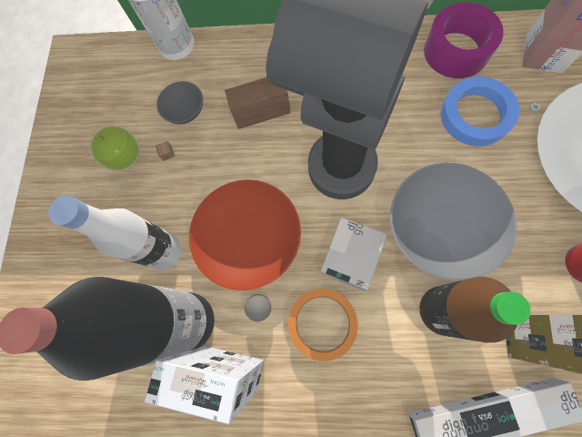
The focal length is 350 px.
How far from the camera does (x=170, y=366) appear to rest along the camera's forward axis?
358 mm

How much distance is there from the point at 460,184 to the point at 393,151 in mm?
116

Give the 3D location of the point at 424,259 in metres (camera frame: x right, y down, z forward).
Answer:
(0.195, 0.060, 0.518)

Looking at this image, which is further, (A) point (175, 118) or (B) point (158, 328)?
(A) point (175, 118)

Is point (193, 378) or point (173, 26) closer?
point (193, 378)

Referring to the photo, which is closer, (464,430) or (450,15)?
(464,430)

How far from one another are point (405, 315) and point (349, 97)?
36.7cm

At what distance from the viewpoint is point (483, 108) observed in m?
0.59

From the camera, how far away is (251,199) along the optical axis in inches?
22.40

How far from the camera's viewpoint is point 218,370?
374mm

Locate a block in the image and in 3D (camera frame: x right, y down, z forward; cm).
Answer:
[256, 102], at (-5.4, -18.3, 56.0)

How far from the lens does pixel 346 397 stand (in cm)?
49.3

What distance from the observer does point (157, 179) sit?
603 millimetres

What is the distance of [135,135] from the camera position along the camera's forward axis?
0.63m

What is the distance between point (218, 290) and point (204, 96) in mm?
348

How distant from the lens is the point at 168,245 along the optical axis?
1.703 ft

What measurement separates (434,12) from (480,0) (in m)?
0.12

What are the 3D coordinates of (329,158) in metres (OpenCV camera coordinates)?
(0.054, -0.083, 0.494)
